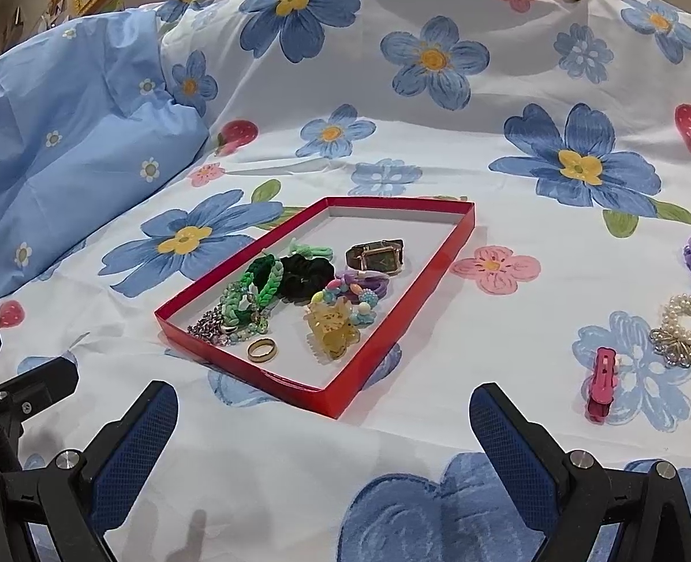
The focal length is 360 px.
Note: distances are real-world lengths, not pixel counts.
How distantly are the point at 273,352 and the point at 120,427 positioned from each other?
190 mm

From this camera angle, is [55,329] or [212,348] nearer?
[212,348]

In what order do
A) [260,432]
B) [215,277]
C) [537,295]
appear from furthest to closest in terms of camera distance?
[215,277]
[537,295]
[260,432]

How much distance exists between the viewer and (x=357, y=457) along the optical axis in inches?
5.84

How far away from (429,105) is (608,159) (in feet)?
1.03

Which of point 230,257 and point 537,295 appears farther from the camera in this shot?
point 230,257

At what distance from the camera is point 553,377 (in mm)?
197

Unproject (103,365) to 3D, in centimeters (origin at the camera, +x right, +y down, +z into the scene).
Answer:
(-18.1, 6.4, 21.8)

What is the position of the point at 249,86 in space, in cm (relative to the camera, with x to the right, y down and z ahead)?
(-19.6, -40.9, 64.7)

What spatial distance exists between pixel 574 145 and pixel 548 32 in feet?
0.67

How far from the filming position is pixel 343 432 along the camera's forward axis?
0.16m

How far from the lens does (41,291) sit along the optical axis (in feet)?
1.33

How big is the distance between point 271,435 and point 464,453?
3.68 inches

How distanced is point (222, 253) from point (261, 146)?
1.116ft

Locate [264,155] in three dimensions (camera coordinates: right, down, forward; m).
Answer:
(-0.153, -0.242, 0.643)

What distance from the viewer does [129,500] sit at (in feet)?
0.21

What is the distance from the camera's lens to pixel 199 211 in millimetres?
543

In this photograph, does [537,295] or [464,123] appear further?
[464,123]

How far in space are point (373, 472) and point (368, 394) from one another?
72 mm

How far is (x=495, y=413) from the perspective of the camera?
9.3cm

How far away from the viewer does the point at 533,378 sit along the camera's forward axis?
0.658ft

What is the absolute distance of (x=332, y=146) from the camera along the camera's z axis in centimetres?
59.0

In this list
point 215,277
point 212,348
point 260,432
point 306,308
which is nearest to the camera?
point 260,432
